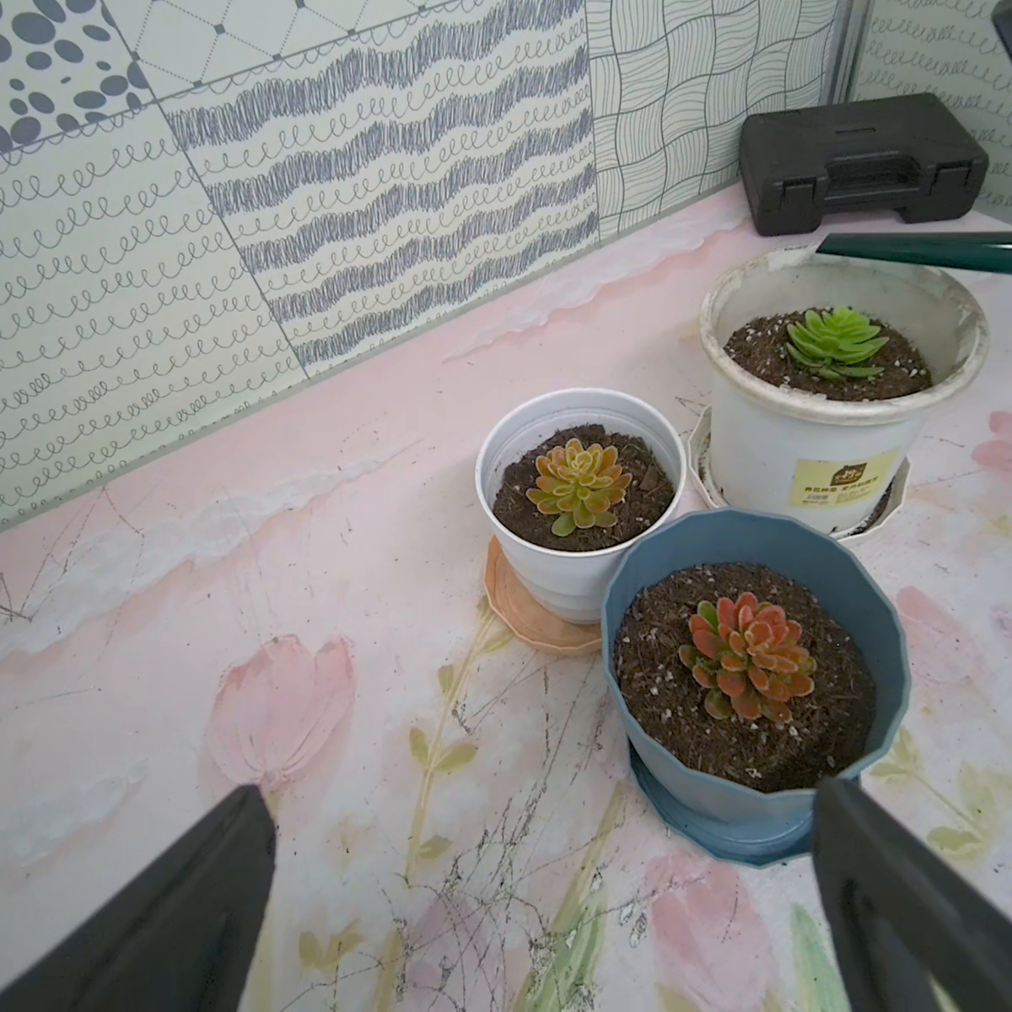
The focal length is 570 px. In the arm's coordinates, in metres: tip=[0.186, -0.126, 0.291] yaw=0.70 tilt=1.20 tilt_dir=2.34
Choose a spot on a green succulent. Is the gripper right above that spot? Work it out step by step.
Green succulent: at (837, 339)
Where the gripper would land: (630, 964)
Gap right in the image ≈ 0.173 m
Gap up in the image ≈ 0.294 m
Image right, in the arm's axes = (cos(yaw), sin(yaw)) = (cos(0.70), sin(0.70)) = (0.765, 0.644)
Image up, in the arm's axes = (-sin(yaw), cos(yaw)) = (-0.644, 0.765)
Move = gap right * image right + gap up * image up = 0.173 * (0.765, 0.644) + 0.294 * (-0.644, 0.765) = (-0.057, 0.336) m
New position = tip + move = (0.186, -0.126) + (-0.057, 0.336) = (0.129, 0.210) m
Length of the move = sqrt((-0.057)^2 + 0.336^2) = 0.341 m
Lined up (within 0.02 m)? 0.341 >= 0.02, so no
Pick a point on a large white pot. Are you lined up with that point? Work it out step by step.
Large white pot: at (809, 454)
Where the gripper would land: (630, 964)
Gap right in the image ≈ 0.141 m
Gap up in the image ≈ 0.230 m
Image right, in the arm's axes = (cos(yaw), sin(yaw)) = (cos(0.70), sin(0.70)) = (0.765, 0.644)
Image up, in the arm's axes = (-sin(yaw), cos(yaw)) = (-0.644, 0.765)
Move = gap right * image right + gap up * image up = 0.141 * (0.765, 0.644) + 0.230 * (-0.644, 0.765) = (-0.040, 0.267) m
New position = tip + move = (0.186, -0.126) + (-0.040, 0.267) = (0.146, 0.141) m
Length of the move = sqrt((-0.040)^2 + 0.267^2) = 0.270 m
Lined up (within 0.02 m)? 0.270 >= 0.02, so no
